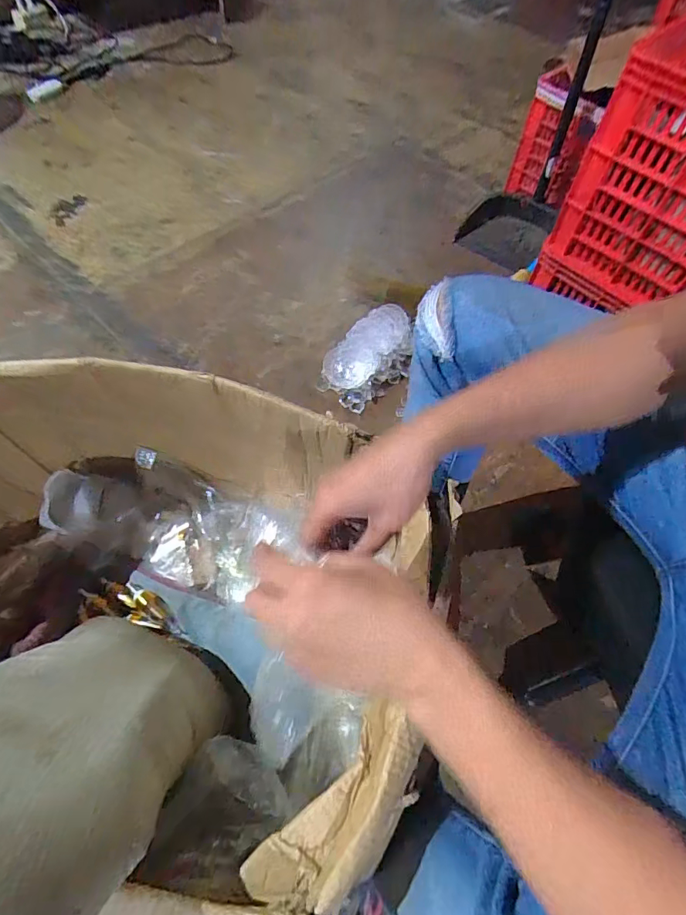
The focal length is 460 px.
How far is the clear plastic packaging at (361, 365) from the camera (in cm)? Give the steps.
Edge pixels: (403, 309), (326, 389)
Real span ≈ 26.6 cm
Span in the image = √((403 − 326)² + (389 − 309)²) = 111 px
Distance = focal length × real span ÷ span in the image = 460 × 26.6 ÷ 111 = 110.2 cm
